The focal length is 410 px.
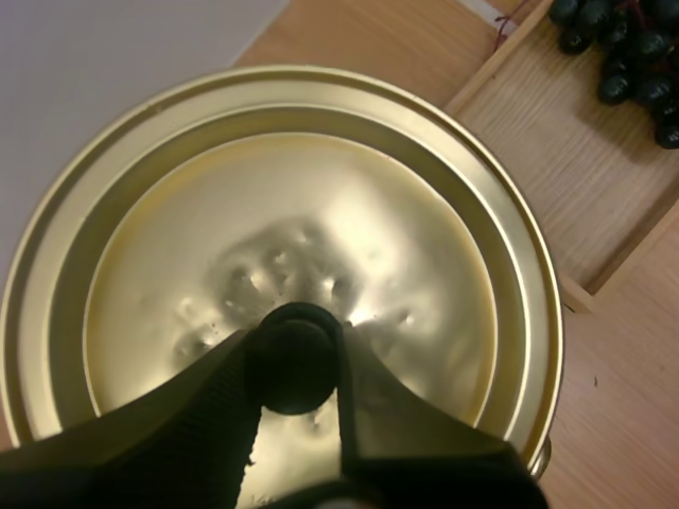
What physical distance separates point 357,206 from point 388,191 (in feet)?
0.04

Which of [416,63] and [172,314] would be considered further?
[416,63]

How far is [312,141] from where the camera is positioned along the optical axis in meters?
0.15

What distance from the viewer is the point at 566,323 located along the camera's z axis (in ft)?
0.92

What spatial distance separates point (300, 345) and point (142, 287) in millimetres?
70

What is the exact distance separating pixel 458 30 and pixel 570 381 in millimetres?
261

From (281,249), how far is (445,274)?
6.2 cm

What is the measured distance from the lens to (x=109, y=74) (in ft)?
0.91

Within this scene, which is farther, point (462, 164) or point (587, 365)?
point (587, 365)

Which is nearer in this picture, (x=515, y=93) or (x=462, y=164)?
(x=462, y=164)

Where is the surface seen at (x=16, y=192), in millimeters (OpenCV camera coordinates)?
(-216, -40, 267)

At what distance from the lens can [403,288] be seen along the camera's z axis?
0.15 meters

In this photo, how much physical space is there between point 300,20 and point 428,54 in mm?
98

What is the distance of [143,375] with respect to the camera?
14.7cm

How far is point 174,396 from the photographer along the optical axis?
8.3 centimetres

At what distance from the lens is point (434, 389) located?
153 mm

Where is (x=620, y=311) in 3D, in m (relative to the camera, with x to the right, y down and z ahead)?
(0.187, 0.040, 0.280)

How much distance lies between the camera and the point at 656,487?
26.9 cm

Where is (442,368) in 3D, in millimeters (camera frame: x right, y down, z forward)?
(36, 43, 154)

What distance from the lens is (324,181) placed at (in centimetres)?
15.3

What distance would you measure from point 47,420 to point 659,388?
13.40 inches
